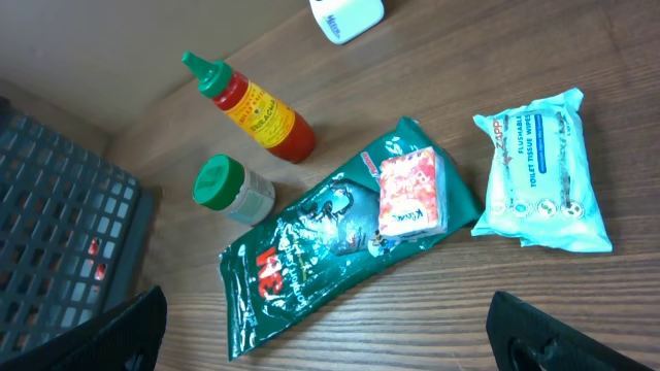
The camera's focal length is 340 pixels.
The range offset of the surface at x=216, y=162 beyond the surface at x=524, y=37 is 7.5 cm.
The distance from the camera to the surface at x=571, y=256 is 23.4 cm.
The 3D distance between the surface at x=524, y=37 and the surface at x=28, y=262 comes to 66.6 cm.
